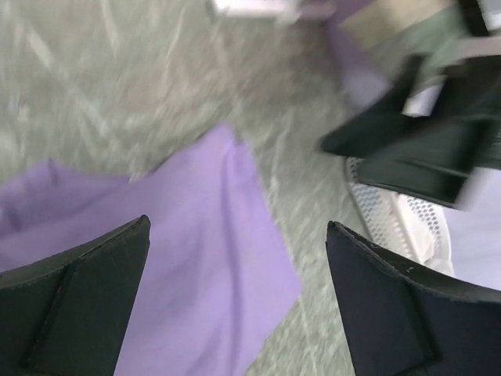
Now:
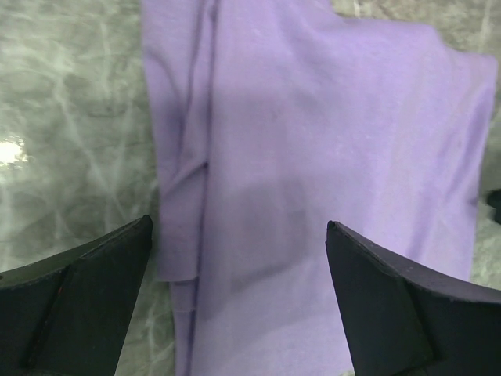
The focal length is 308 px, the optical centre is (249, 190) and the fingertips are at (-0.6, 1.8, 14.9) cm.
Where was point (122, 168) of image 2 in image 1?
out of view
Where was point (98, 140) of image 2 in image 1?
out of view
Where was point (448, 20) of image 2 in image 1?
[207, 114]
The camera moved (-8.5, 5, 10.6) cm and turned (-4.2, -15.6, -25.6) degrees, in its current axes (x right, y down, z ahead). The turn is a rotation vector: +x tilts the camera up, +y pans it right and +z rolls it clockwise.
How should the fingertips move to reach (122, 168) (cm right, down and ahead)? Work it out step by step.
In image 1: out of view, so can't triangulate
Depth by eye ≈ 14.5 cm
Right of the camera = (x − centre x) × depth ÷ focal length = (122 − 249) × 14.5 ÷ 308 = -6.0 cm
Down from the camera = (y − centre y) × depth ÷ focal length = (168 − 190) × 14.5 ÷ 308 = -1.0 cm
Offset = (right, down, depth) − fingertips = (-6.0, -1.0, 14.5) − (-0.6, 1.8, 14.9) = (-5.4, -2.8, -0.4) cm
Is that point where the fingertips would close? no
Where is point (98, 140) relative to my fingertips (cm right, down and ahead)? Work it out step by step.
In image 1: out of view, so can't triangulate
Depth by eye ≈ 13.9 cm
Right of the camera = (x − centre x) × depth ÷ focal length = (98 − 249) × 13.9 ÷ 308 = -6.8 cm
Down from the camera = (y − centre y) × depth ÷ focal length = (140 − 190) × 13.9 ÷ 308 = -2.3 cm
Offset = (right, down, depth) − fingertips = (-6.8, -2.3, 13.9) − (-0.6, 1.8, 14.9) = (-6.2, -4.1, -1.0) cm
Is that point where the fingertips would close? no
